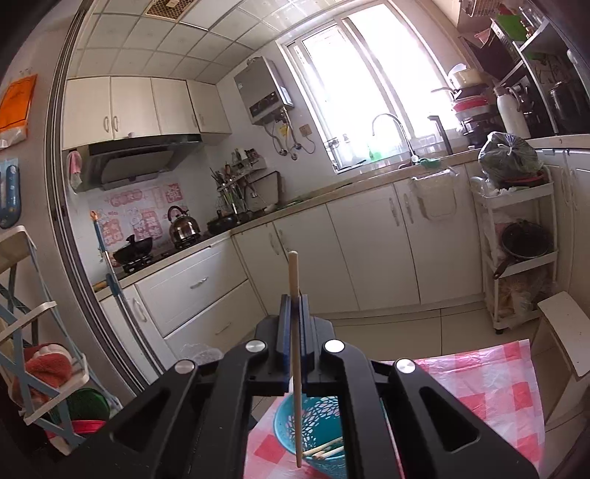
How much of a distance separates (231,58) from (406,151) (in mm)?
1745

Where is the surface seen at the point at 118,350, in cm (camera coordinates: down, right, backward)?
(29.8, -50.9, -45.1)

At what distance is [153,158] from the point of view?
53.33 inches

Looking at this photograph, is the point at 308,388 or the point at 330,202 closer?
the point at 308,388

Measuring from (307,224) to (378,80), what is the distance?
1225mm

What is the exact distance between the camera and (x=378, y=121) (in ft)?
4.527

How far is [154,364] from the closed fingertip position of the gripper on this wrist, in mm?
854

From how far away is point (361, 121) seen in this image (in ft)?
4.729

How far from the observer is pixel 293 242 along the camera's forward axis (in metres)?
1.346

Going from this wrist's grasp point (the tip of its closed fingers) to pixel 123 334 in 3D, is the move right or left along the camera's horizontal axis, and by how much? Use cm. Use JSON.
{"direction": "left", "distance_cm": 85.0}

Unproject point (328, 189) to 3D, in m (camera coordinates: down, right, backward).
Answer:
(-0.411, 0.243, -1.592)

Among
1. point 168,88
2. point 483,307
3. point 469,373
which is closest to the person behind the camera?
point 469,373

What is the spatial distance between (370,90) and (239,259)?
159.7cm

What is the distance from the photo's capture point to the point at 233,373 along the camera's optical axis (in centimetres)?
6.3

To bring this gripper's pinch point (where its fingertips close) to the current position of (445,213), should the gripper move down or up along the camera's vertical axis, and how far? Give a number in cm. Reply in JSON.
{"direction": "up", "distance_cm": 17.5}

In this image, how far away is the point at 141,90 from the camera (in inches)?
44.65

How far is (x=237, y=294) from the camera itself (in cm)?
151.3

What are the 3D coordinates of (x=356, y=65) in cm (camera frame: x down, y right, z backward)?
(-139.0, 46.9, -127.5)

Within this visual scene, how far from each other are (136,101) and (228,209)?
50.18 inches

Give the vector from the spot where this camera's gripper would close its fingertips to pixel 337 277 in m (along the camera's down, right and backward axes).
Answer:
(0.141, 0.242, -1.156)

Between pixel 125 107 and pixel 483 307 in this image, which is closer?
pixel 483 307

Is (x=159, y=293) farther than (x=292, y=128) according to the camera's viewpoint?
No

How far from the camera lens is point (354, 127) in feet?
4.857

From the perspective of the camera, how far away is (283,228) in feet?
4.416

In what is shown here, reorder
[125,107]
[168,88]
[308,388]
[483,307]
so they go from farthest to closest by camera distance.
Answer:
[168,88], [125,107], [483,307], [308,388]

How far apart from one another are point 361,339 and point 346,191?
797mm

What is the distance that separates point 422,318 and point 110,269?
57.28 inches
